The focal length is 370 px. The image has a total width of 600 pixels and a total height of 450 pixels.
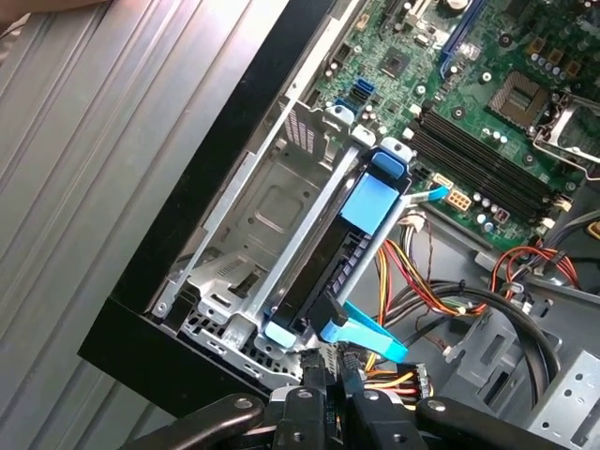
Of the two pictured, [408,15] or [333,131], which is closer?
[333,131]

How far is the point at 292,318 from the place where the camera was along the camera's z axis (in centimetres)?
20.1

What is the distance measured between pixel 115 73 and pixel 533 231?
419mm

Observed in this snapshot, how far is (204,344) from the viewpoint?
188 mm

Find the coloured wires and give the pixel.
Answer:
(412, 281)

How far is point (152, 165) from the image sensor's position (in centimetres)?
35.8

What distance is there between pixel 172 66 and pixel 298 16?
22.3 centimetres

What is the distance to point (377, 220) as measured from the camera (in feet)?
0.638

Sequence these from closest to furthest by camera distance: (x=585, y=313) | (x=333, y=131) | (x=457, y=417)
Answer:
(x=457, y=417) < (x=333, y=131) < (x=585, y=313)

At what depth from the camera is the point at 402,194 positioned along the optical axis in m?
0.204

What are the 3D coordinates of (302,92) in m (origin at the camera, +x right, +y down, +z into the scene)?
(0.001, -0.069, 0.187)

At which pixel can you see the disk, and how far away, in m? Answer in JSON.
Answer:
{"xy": [336, 252], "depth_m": 0.199}

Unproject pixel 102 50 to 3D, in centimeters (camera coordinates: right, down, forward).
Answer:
(-19.0, -17.3, 35.4)

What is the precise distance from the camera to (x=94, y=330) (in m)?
0.183

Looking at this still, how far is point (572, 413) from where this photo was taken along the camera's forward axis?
19.0 cm

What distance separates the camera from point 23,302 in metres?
0.368

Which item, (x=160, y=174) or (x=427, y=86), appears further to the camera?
(x=160, y=174)

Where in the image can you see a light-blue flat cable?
(367, 331)

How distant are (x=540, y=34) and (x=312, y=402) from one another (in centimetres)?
37.6

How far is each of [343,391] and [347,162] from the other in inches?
4.55
